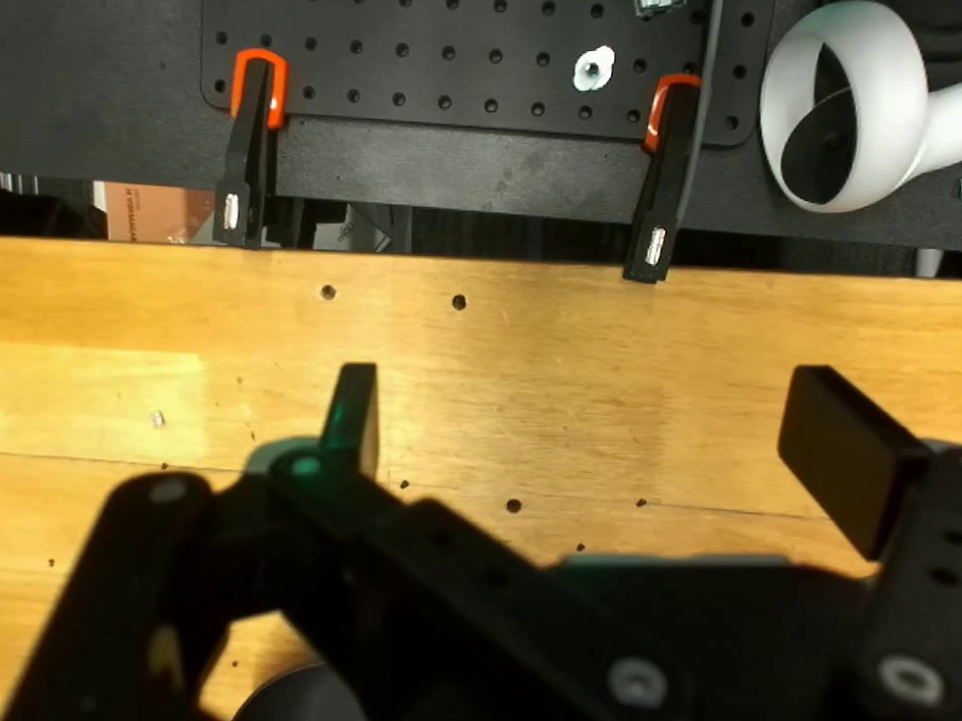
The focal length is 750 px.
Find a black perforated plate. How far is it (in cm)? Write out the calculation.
Location: (453, 56)
Edge pixels: (203, 46), (699, 65)
Apparent size = sqrt((699 - 203)^2 + (65 - 46)^2) = 496 px
True size ≈ 29.3 cm
Depth = focal length * true size / apparent size = 750 * 29.3 / 496 = 44.3 cm
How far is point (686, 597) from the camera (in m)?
0.090
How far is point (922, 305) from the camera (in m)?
0.442
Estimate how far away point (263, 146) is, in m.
0.441
